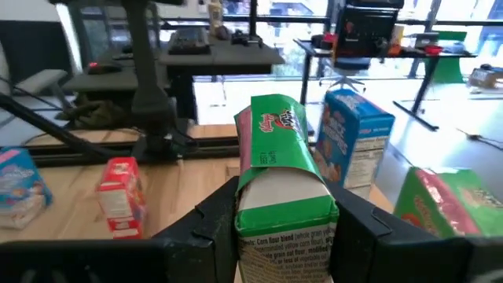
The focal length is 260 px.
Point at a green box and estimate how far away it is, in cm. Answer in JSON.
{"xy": [446, 203], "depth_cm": 14.9}
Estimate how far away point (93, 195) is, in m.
0.520
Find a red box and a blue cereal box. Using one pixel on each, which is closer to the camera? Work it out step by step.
Red box: at (121, 199), depth ≈ 37.7 cm
Blue cereal box: at (25, 192), depth ≈ 44.2 cm
Comparison: 37.7 < 44.2
Closer: red box
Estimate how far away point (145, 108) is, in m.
0.538
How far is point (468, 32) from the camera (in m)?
3.766
